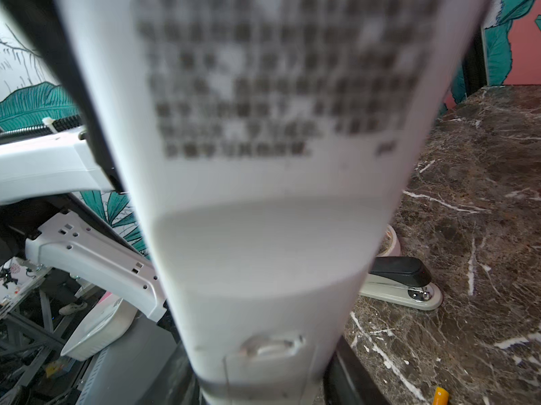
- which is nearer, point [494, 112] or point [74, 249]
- point [74, 249]
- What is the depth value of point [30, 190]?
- roughly 22.2 centimetres
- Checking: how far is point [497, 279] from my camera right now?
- roughly 27.8 centimetres
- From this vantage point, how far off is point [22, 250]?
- roughly 26.9 centimetres
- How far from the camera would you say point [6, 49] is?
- roughly 46.0 centimetres
